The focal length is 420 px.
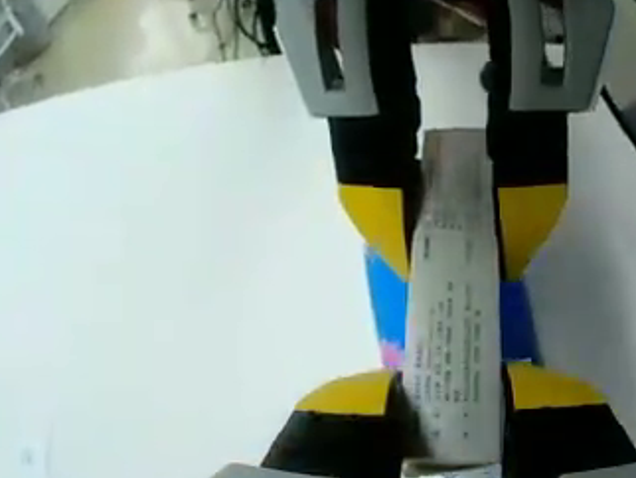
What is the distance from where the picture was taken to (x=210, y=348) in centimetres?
31.1

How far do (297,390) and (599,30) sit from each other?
0.273 metres

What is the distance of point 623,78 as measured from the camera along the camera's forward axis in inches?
51.69

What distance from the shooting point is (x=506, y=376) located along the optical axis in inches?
4.07

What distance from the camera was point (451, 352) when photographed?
4.52 inches

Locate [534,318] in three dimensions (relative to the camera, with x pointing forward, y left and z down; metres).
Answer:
(0.266, -0.150, 0.061)

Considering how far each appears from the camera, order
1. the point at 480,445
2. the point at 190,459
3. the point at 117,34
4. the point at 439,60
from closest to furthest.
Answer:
the point at 480,445 → the point at 190,459 → the point at 439,60 → the point at 117,34

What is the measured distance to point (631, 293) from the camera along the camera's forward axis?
0.252m

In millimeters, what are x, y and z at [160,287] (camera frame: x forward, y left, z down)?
(347, 140, 44)

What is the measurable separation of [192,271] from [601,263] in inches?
13.20

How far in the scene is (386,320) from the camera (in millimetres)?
260

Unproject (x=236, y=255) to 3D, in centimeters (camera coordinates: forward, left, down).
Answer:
(34.6, 6.9, 1.5)

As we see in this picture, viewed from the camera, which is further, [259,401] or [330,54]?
[259,401]

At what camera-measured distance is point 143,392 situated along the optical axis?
0.303 meters

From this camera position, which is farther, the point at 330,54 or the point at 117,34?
the point at 117,34

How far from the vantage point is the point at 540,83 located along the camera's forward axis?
8.7 centimetres

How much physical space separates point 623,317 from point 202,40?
7.281 ft

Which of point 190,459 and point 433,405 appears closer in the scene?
point 433,405

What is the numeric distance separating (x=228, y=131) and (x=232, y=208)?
10.1cm

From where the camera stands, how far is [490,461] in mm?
97

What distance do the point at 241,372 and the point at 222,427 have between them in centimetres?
4.5

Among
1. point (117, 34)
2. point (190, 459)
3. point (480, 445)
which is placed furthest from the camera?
point (117, 34)

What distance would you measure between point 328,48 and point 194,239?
286 millimetres
